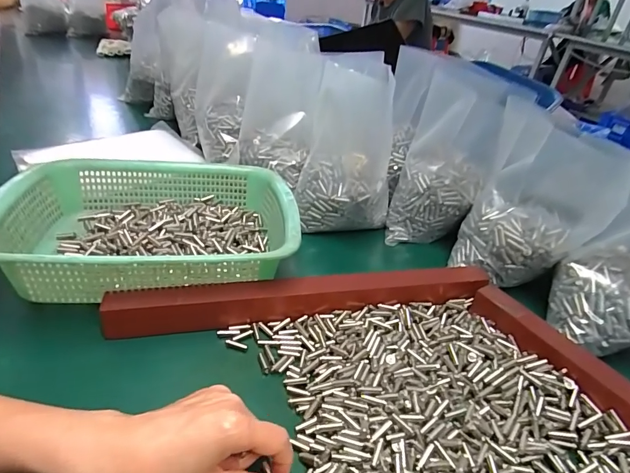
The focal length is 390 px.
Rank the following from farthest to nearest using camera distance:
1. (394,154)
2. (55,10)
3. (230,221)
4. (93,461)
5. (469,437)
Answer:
(55,10) > (394,154) > (230,221) > (469,437) > (93,461)

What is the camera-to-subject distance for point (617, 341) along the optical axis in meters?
0.382

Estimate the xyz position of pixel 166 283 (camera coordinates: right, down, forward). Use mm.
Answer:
(-142, 45, 375)

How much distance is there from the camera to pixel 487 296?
0.422 meters

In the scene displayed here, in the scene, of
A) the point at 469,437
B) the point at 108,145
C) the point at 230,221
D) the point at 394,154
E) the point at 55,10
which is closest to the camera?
the point at 469,437

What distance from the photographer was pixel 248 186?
540 mm

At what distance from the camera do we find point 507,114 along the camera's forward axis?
1.495ft

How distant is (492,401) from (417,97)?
0.412 m

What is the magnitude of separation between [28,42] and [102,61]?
1.147ft

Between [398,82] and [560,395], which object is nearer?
[560,395]

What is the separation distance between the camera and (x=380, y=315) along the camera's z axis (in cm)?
41.2

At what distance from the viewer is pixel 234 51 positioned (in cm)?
67.8

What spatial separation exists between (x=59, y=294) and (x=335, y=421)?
27.1 centimetres

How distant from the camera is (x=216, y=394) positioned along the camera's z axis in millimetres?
267

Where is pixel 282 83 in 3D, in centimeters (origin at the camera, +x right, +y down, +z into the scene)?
(-4.9, -23.2, 59.4)

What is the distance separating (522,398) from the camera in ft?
1.130

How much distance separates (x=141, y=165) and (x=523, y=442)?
0.510 metres

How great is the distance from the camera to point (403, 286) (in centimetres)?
42.1

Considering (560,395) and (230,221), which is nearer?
(560,395)

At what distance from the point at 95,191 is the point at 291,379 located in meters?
0.359

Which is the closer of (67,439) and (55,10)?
(67,439)

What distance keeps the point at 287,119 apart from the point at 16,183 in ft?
1.107

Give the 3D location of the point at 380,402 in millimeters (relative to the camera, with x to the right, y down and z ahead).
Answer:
(53, 133, 314)
